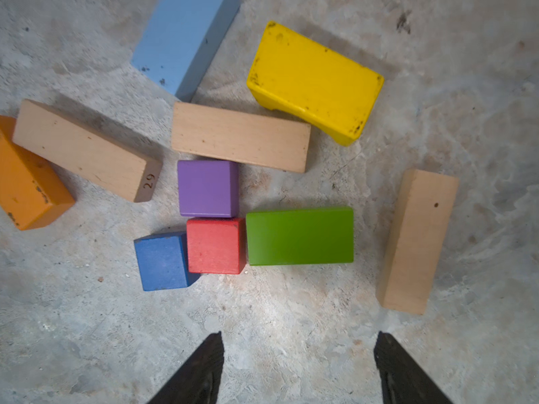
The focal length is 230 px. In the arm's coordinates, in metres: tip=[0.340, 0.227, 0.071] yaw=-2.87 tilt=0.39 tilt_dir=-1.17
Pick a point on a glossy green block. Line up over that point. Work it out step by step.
Glossy green block: at (302, 236)
Spot straight below the gripper: (300, 293)
Gap right in the image ≈ 0.001 m
Gap up in the image ≈ 0.038 m
Image right, in the arm's axes = (cos(yaw), sin(yaw)) = (cos(-2.87), sin(-2.87)) = (-0.963, -0.268)
Image up, in the arm's axes = (-sin(yaw), cos(yaw)) = (0.268, -0.963)
Move = gap right * image right + gap up * image up = 0.001 * (-0.963, -0.268) + 0.038 * (0.268, -0.963) = (0.009, -0.037) m
Goal = tip + move = (0.340, 0.227) + (0.009, -0.037) = (0.349, 0.190) m
Distance to move = sqrt(0.009^2 + (-0.037)^2) = 0.038 m
Lined up to begin with (within 0.02 m)? 0.038 >= 0.02, so no
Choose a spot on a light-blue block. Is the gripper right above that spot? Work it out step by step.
Light-blue block: at (187, 27)
Spot straight below the gripper: (300, 293)
Gap right in the image ≈ -0.056 m
Gap up in the image ≈ 0.139 m
Image right, in the arm's axes = (cos(yaw), sin(yaw)) = (cos(-2.87), sin(-2.87)) = (-0.963, -0.268)
Image up, in the arm's axes = (-sin(yaw), cos(yaw)) = (0.268, -0.963)
Move = gap right * image right + gap up * image up = -0.056 * (-0.963, -0.268) + 0.139 * (0.268, -0.963) = (0.091, -0.119) m
Goal = tip + move = (0.340, 0.227) + (0.091, -0.119) = (0.431, 0.108) m
Distance to move = sqrt(0.091^2 + (-0.119)^2) = 0.150 m
Lined up (within 0.02 m)? 0.150 >= 0.02, so no
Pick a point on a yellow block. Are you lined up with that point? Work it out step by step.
Yellow block: at (304, 80)
Spot straight below the gripper: (300, 293)
Gap right in the image ≈ 0.003 m
Gap up in the image ≈ 0.108 m
Image right, in the arm's axes = (cos(yaw), sin(yaw)) = (cos(-2.87), sin(-2.87)) = (-0.963, -0.268)
Image up, in the arm's axes = (-sin(yaw), cos(yaw)) = (0.268, -0.963)
Move = gap right * image right + gap up * image up = 0.003 * (-0.963, -0.268) + 0.108 * (0.268, -0.963) = (0.026, -0.105) m
Goal = tip + move = (0.340, 0.227) + (0.026, -0.105) = (0.366, 0.122) m
Distance to move = sqrt(0.026^2 + (-0.105)^2) = 0.108 m
Lined up (within 0.02 m)? 0.108 >= 0.02, so no
